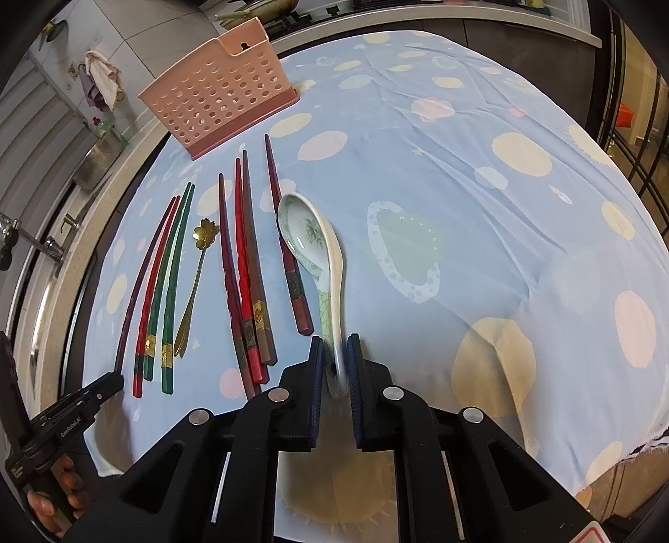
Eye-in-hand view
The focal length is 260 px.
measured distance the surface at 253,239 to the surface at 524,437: 21 centimetres
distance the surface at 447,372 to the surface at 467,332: 2 centimetres
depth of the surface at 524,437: 8 centimetres
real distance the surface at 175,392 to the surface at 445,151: 27 centimetres
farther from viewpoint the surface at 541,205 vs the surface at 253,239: The surface at 253,239
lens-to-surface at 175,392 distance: 15 centimetres
